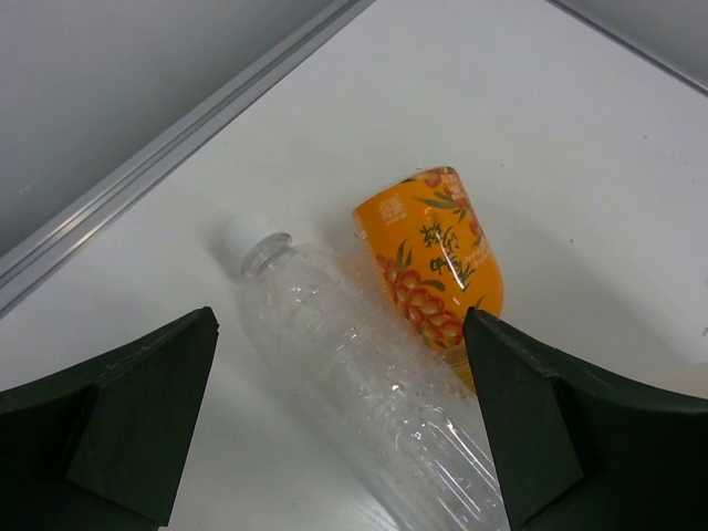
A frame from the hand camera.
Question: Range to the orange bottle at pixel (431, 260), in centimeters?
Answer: About 21.2 cm.

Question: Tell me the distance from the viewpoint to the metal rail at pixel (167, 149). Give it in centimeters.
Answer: About 30.8 cm.

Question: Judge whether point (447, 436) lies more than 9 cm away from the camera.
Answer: Yes.

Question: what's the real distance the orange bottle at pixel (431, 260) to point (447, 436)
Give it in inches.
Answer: About 3.2 in.

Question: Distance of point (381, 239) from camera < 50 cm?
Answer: Yes.

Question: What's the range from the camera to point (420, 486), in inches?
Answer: About 7.1 in.

